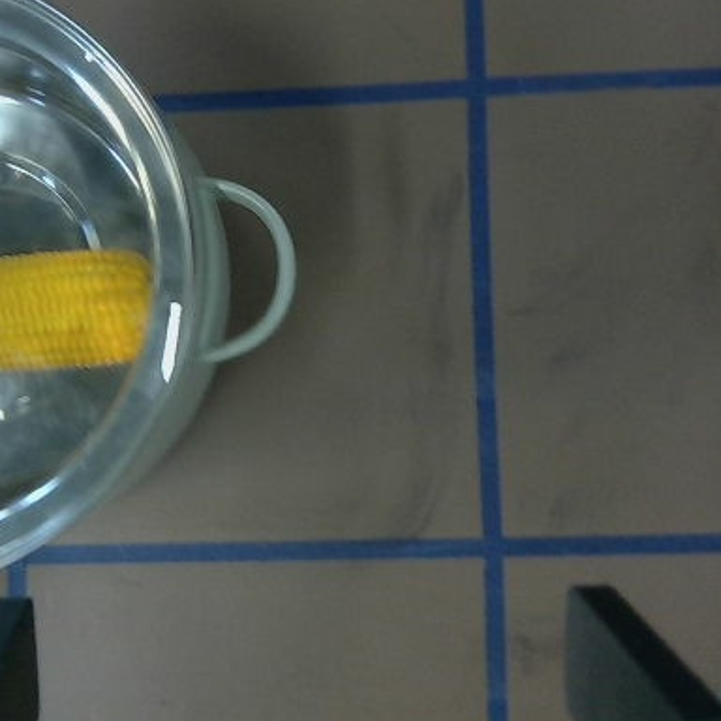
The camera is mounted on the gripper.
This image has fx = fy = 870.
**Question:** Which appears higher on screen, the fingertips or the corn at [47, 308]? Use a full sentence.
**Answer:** The corn at [47, 308] is higher in the frame.

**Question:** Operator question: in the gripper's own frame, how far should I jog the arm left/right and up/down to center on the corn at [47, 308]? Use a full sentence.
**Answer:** It's 89 millimeters left and 31 millimeters up in the gripper's frame.

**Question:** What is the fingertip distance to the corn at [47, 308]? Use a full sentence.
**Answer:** The separation between the fingertips and the corn at [47, 308] measures 228 millimeters.

